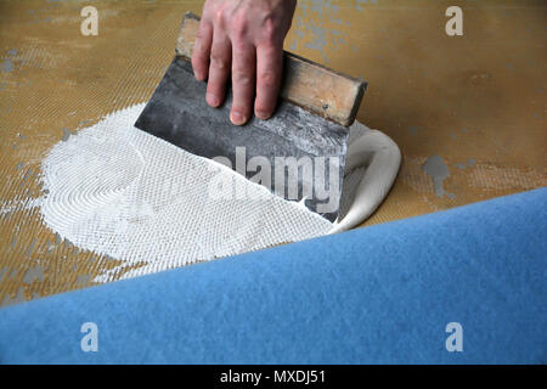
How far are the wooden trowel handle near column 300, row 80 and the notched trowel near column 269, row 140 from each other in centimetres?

About 7.9cm apart.

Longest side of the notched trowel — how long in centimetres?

About 22.5cm, I think.

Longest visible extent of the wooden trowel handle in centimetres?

It's about 21.0cm long.

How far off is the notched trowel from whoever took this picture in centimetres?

86.6cm.

